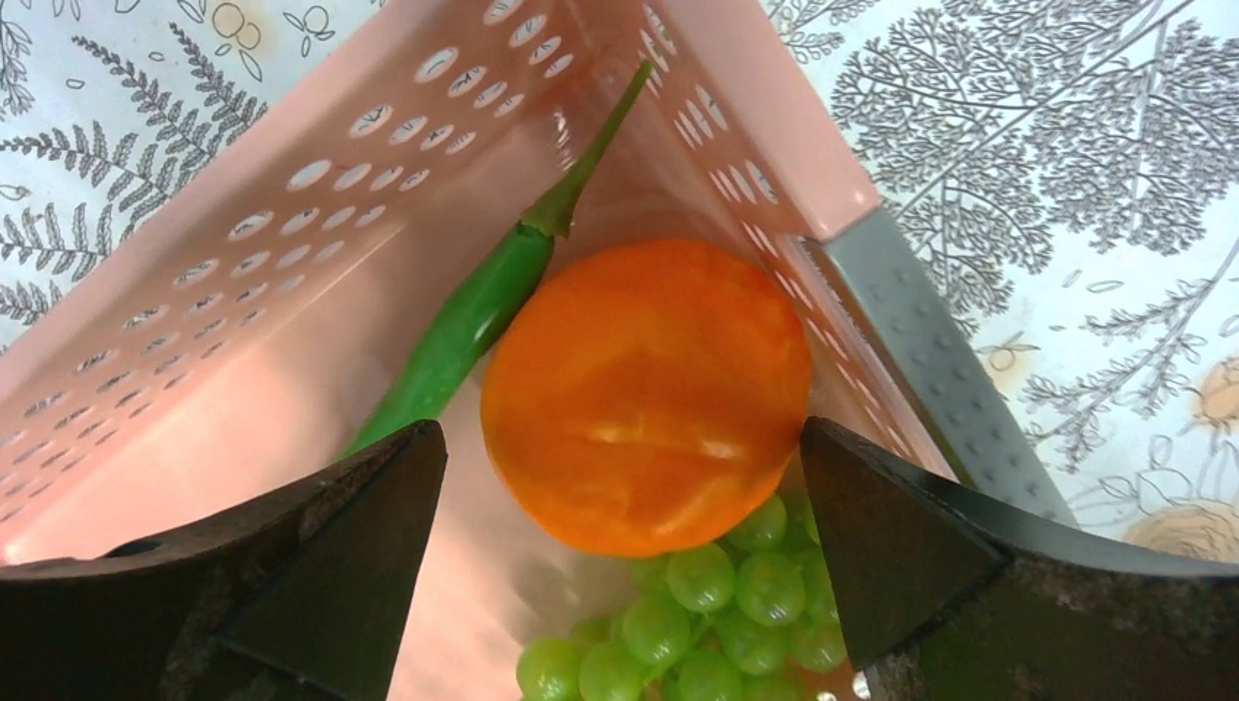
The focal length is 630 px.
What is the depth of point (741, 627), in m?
0.170
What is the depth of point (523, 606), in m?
0.215
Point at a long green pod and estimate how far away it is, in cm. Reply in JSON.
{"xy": [479, 310], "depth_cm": 15.9}
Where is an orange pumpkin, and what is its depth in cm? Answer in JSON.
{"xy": [652, 371], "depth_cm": 13.5}
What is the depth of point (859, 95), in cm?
16.5
